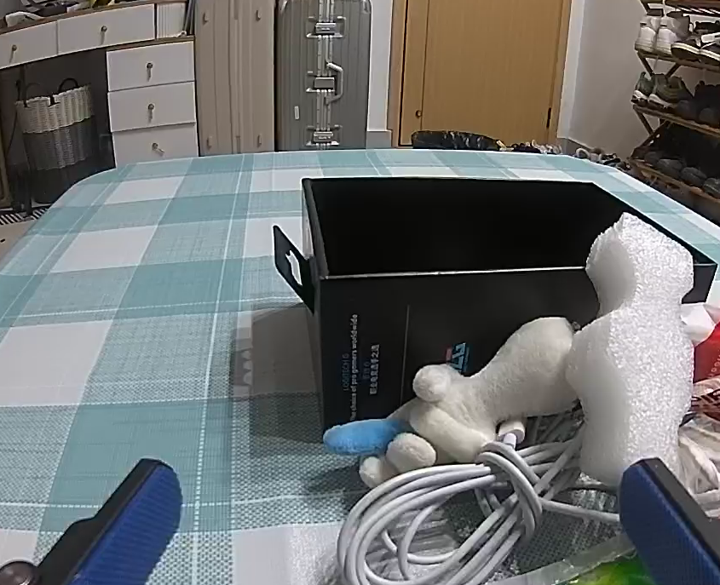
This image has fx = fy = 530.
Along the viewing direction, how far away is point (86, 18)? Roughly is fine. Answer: It's about 155cm away.
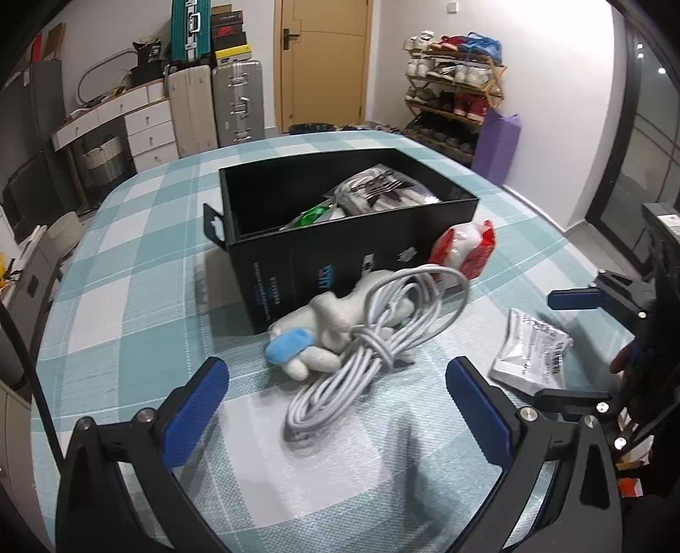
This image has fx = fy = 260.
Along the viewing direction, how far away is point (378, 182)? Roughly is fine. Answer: It's about 22cm away.
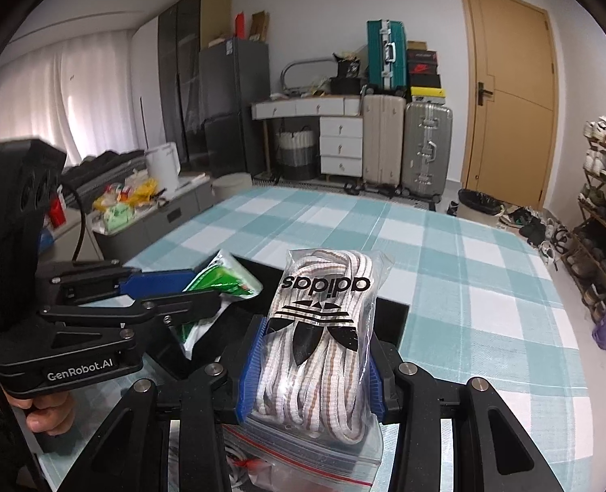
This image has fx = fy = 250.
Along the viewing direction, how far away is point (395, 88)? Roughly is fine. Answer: It's about 145cm away.
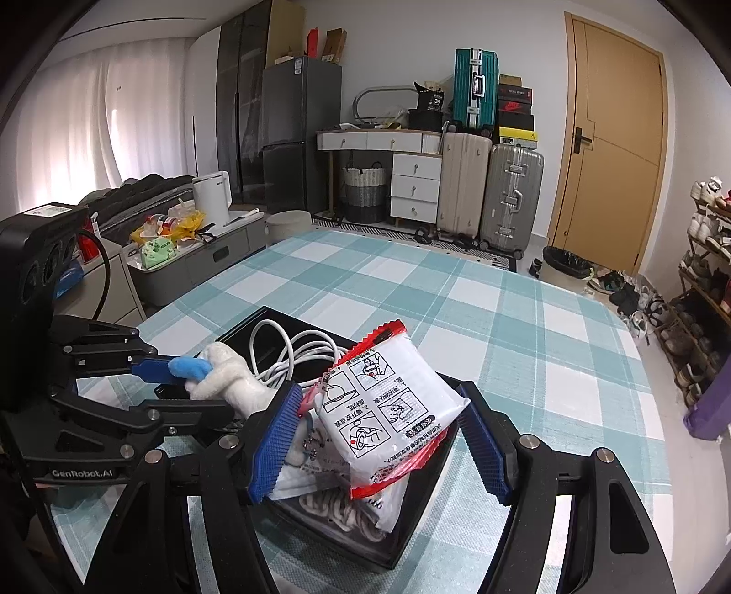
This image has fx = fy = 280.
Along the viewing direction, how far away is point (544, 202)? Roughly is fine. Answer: It's about 181cm away.
